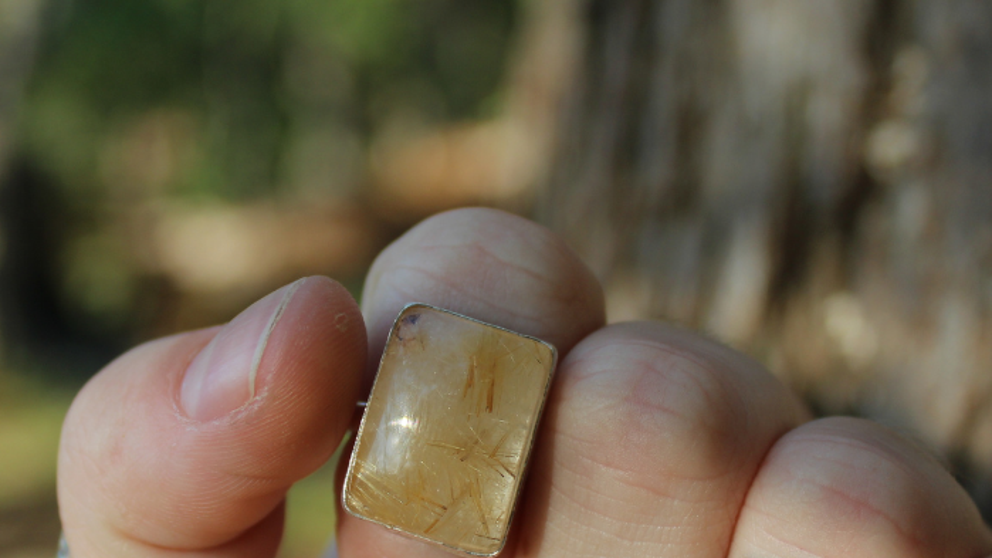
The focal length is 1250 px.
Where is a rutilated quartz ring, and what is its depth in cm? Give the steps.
Location: (447, 430)
Edge pixels: (419, 538), (476, 320)
Size in the image = sqrt((476 - 419)^2 + (538 - 320)^2) = 225 px
Actual size: about 2.0 cm
Depth = focal length * actual size / size in the image = 1250 * 2.0 / 225 = 11.1 cm
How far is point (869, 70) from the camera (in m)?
0.164
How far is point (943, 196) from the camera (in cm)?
15.8
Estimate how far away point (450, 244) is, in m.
0.119
